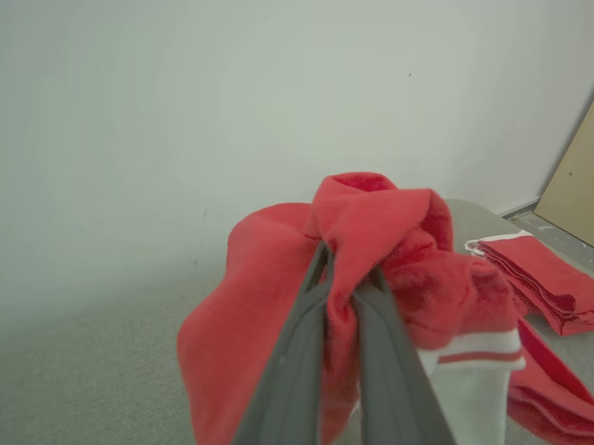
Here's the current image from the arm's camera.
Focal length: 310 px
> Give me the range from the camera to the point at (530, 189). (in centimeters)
112.0 centimetres
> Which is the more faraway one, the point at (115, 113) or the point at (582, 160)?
the point at (582, 160)
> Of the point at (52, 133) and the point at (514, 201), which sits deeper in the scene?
the point at (514, 201)
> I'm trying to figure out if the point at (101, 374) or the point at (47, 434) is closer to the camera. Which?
the point at (47, 434)
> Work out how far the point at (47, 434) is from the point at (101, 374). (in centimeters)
5.4 centimetres
